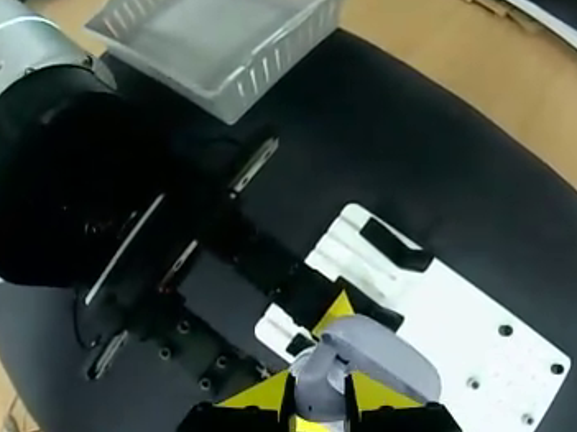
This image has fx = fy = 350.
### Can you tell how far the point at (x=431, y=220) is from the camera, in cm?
32.7

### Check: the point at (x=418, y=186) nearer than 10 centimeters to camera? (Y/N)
N

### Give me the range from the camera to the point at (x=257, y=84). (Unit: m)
0.373

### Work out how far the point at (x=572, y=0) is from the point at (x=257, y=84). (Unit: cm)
177.9

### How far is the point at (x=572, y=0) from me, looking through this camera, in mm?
1013

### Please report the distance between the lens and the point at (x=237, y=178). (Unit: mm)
144

